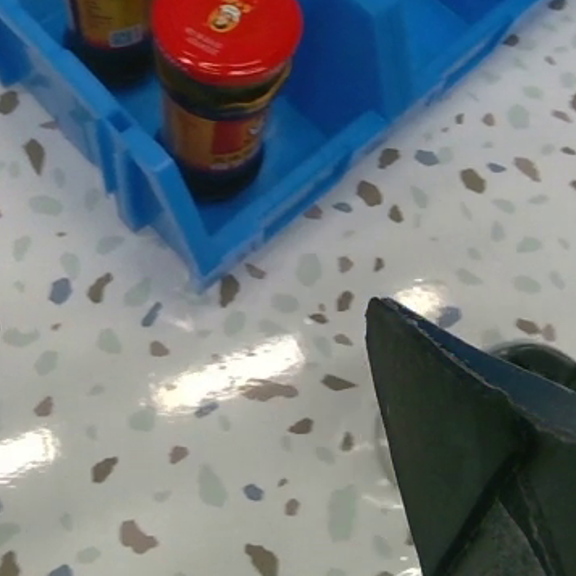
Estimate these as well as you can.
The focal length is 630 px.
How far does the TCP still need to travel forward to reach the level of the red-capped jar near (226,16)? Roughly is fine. roughly 16 cm
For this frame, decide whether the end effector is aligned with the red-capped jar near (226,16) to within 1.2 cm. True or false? false
